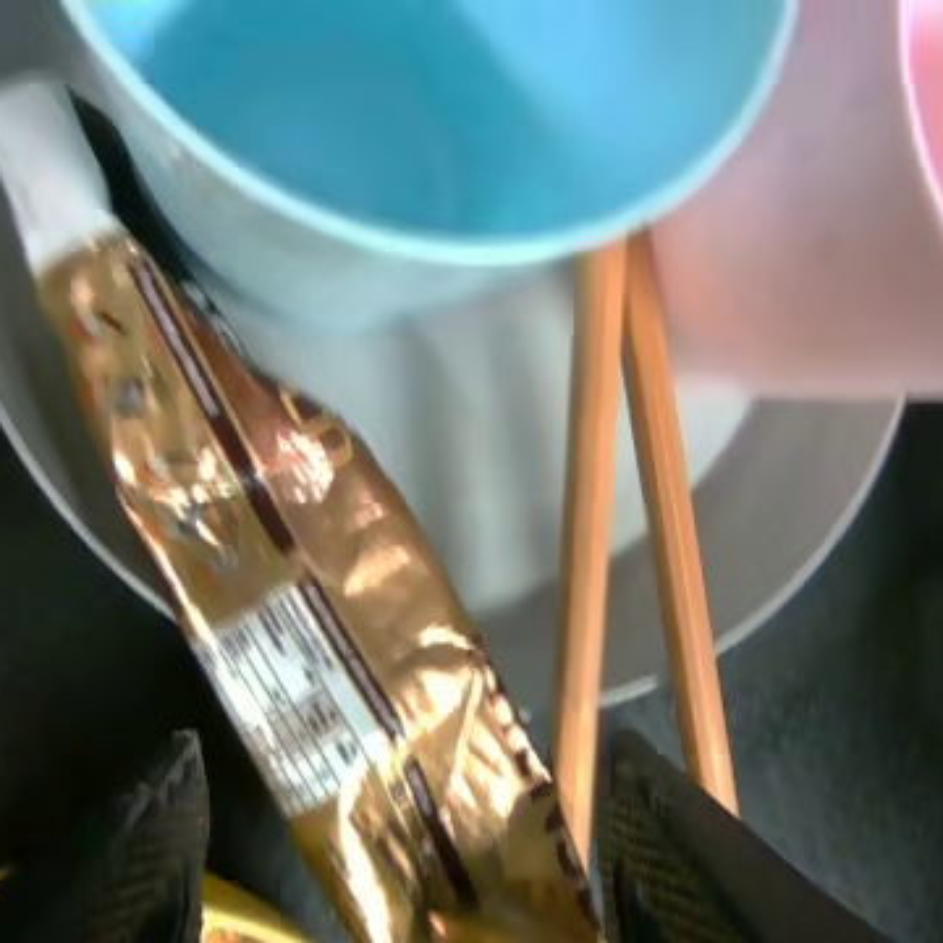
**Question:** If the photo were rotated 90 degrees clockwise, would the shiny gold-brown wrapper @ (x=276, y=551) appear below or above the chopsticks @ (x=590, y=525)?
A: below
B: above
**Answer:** B

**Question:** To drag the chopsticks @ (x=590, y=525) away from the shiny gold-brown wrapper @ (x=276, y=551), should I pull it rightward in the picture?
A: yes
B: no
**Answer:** A

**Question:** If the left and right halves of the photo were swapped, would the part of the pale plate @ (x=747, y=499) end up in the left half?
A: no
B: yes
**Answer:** B

